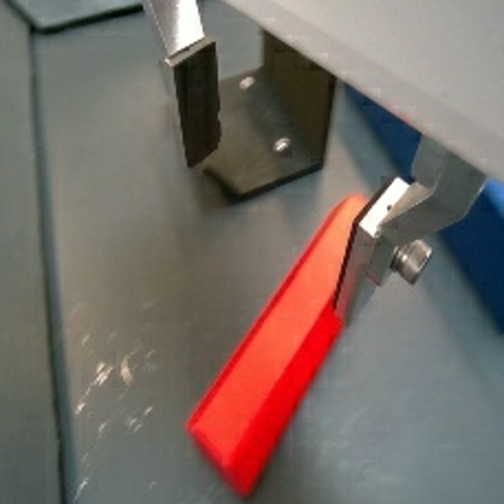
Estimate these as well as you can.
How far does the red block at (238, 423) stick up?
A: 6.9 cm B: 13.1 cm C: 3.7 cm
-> C
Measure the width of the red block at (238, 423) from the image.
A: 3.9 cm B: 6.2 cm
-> A
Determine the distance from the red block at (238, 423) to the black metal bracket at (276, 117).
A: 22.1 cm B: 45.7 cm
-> A
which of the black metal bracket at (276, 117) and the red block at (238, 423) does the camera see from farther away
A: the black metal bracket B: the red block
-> A
